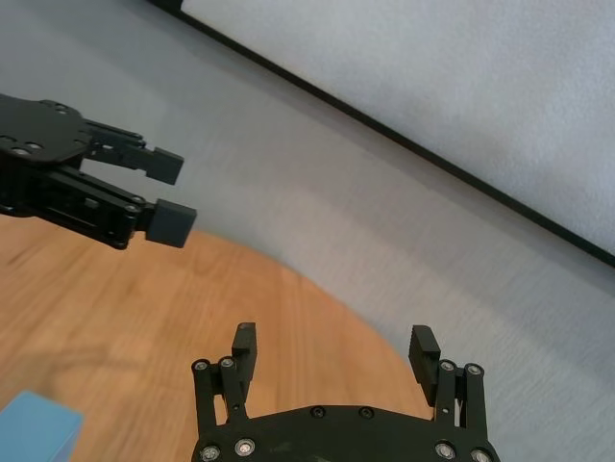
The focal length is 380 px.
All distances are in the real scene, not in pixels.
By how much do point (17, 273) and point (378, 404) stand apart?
0.376 m

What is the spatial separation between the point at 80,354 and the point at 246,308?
186mm

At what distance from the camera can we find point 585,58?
378mm

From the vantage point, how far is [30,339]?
29.1cm

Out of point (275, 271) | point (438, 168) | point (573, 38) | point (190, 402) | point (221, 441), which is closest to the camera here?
point (221, 441)

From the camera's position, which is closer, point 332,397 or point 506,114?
point 332,397

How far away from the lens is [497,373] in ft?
1.638

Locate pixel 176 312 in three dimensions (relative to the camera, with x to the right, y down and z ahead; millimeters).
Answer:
(-135, 81, 390)

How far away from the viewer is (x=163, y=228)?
0.170 metres

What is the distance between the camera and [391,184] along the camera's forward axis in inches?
19.86

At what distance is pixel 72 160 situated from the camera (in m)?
0.158

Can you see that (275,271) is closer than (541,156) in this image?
No

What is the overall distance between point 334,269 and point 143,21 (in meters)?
0.495

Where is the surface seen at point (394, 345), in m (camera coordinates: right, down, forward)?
(0.126, 0.162, 0.548)

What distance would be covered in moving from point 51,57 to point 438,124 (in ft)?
2.313

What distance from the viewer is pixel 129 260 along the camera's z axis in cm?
42.4

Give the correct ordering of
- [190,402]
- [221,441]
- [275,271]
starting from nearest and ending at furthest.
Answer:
[221,441] → [190,402] → [275,271]

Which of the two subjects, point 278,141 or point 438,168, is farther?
point 278,141

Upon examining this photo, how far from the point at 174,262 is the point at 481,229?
1.252ft

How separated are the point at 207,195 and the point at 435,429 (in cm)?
57.0

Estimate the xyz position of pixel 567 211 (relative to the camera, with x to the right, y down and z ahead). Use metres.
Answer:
(0.286, -0.024, 0.412)

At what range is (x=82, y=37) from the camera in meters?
0.657

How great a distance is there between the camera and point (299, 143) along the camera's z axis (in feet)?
1.785
